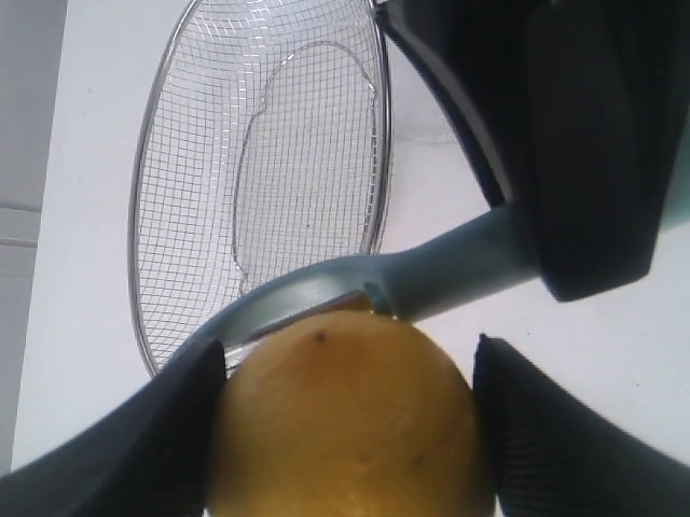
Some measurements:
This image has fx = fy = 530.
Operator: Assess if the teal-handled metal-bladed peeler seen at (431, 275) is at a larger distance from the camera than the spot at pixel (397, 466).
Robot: Yes.
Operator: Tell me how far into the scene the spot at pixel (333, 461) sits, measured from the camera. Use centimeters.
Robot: 8 centimetres.
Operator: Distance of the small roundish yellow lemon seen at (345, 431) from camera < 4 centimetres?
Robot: No.
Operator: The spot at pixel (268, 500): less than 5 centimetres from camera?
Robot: No.
